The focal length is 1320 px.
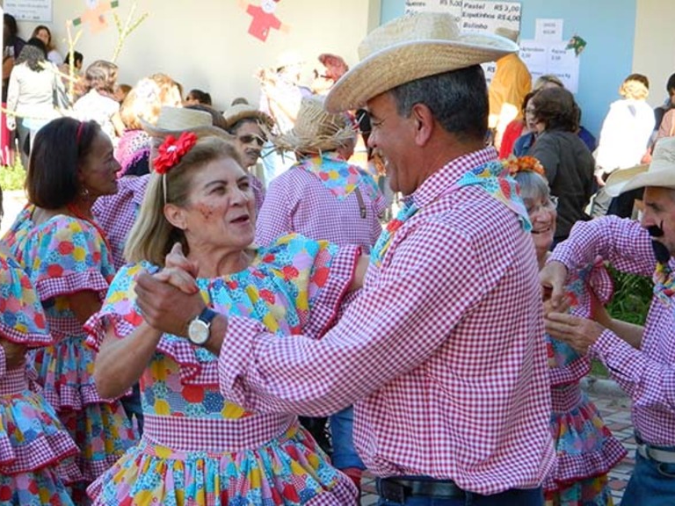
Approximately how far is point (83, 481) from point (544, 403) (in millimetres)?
2998

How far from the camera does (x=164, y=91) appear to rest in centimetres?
975

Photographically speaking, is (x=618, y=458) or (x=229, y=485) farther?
(x=618, y=458)

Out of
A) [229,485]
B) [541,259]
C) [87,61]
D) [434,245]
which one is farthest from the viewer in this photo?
[87,61]

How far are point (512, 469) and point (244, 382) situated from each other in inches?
25.5

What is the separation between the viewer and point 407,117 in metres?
3.06

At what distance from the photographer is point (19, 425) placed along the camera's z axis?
485 cm

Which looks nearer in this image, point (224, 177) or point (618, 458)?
point (224, 177)

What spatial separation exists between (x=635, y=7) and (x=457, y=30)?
12128mm

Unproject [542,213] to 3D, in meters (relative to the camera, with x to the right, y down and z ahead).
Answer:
(0.77, -0.15, 4.97)

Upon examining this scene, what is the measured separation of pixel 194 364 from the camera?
3.73 meters

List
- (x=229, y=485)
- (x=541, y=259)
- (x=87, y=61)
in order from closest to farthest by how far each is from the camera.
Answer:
(x=229, y=485) < (x=541, y=259) < (x=87, y=61)

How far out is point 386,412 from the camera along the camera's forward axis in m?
3.03

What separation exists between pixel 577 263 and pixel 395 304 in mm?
2120

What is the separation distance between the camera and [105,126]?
12941 mm

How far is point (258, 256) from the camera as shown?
400 cm

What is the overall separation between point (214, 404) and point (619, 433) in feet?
15.3

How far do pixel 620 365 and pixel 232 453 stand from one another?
1381 mm

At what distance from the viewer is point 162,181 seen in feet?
13.2

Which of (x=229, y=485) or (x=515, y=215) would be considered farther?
(x=229, y=485)

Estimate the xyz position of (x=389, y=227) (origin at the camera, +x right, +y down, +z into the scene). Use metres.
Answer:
(0.12, -0.06, 3.09)

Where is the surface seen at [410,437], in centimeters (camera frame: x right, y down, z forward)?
(17, 42, 300)

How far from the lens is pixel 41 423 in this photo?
4.93 m
